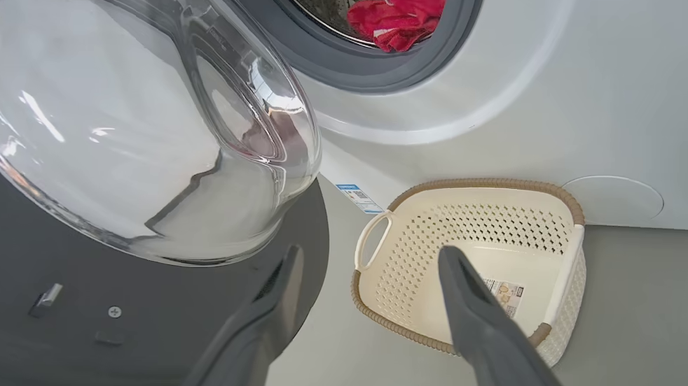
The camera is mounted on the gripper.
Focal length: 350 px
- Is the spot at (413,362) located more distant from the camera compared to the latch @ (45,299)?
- Yes
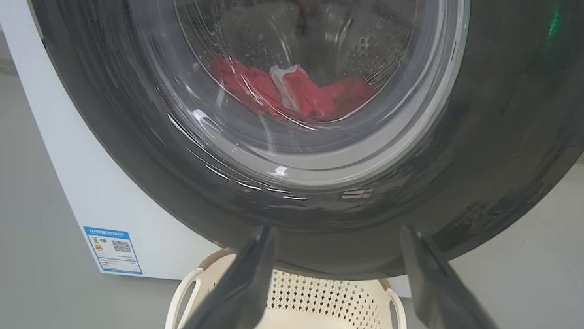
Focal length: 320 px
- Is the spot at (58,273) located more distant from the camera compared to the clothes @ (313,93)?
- Yes
